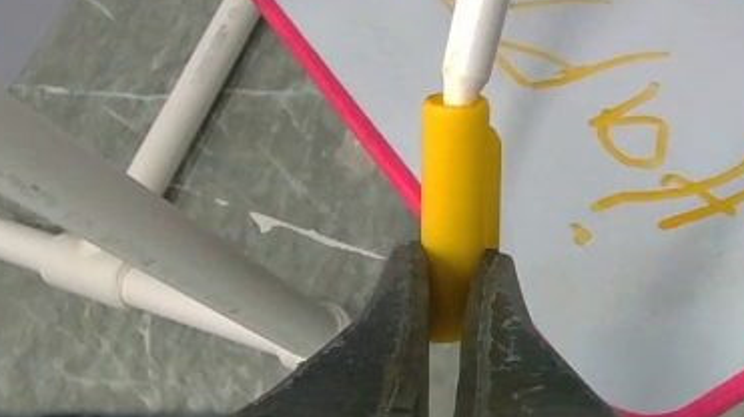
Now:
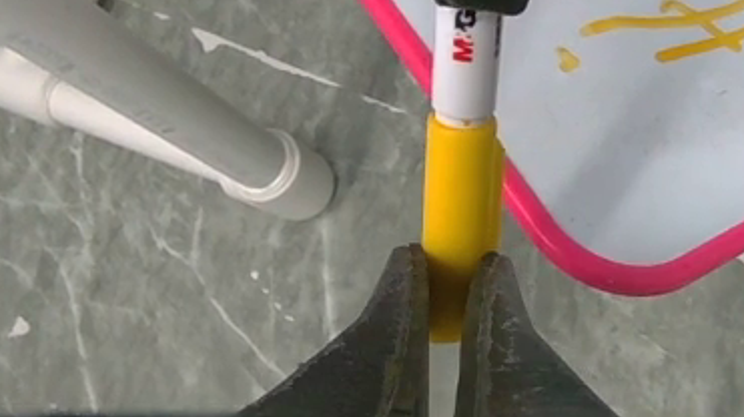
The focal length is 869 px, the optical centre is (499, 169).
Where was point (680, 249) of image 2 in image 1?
[698, 393]
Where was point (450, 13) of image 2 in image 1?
moved
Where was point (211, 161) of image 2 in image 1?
[270, 336]
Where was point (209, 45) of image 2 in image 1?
[265, 226]
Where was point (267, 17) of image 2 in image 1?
[317, 198]
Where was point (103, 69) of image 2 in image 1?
[179, 260]
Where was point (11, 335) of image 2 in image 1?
out of view
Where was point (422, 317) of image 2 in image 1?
on the gripper
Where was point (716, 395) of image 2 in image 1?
out of view
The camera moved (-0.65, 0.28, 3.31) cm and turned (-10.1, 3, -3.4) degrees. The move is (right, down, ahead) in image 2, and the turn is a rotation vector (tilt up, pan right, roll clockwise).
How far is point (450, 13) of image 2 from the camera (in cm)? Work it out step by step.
Same point in image 1: it moved, so can't triangulate
Depth by eye ≈ 12.1 cm
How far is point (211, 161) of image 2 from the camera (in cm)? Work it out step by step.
Same point in image 1: (270, 336)
Lens distortion: small
Corrected for the turn = (270, 336) rotated by (10.1, -3, 3.4) degrees = (220, 167)
Parallax in x = 220 - 211 = 9 px, too small to triangulate
Depth by eye ≈ 33.7 cm
